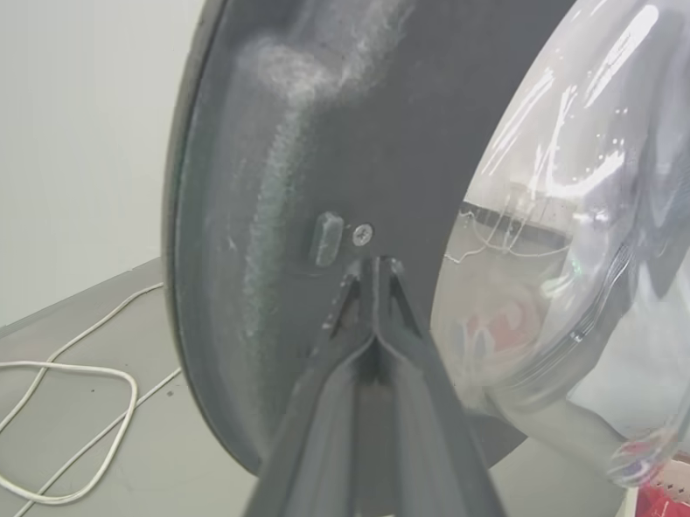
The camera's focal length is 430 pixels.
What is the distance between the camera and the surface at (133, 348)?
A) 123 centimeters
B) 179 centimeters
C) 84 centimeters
C
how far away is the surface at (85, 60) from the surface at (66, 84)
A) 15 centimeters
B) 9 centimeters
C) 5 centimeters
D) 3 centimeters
C
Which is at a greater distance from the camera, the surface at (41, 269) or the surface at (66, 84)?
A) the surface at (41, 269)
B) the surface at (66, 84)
A
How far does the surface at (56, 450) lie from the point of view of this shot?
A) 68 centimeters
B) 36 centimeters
A
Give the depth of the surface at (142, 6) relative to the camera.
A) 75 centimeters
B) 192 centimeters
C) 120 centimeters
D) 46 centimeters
A
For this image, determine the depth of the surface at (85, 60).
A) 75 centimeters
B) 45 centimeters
A
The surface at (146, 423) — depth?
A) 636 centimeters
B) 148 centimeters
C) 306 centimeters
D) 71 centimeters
D
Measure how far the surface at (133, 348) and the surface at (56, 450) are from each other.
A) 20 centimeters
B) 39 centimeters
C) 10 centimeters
A
